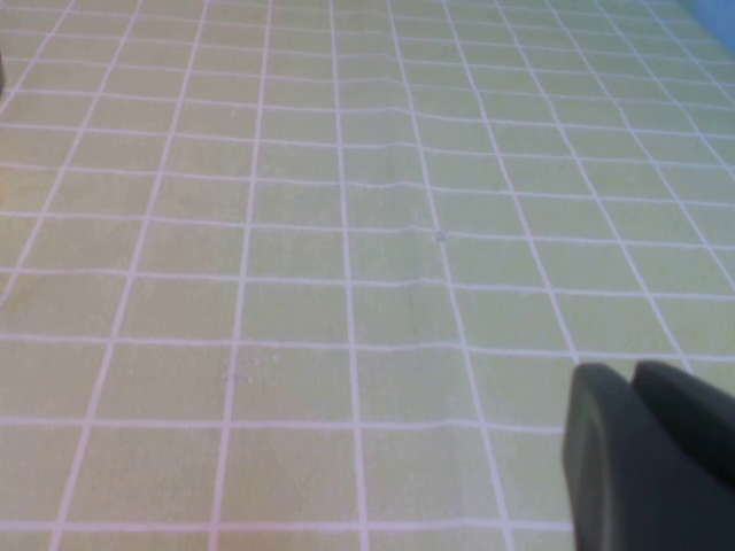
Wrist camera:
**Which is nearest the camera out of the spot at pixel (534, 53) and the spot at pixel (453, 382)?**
The spot at pixel (453, 382).

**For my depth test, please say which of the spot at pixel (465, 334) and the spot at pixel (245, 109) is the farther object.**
The spot at pixel (245, 109).

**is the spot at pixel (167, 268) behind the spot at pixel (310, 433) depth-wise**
Yes.

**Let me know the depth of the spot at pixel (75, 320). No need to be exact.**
About 0.33m.

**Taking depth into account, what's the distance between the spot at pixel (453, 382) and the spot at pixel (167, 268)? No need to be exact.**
About 0.16m.

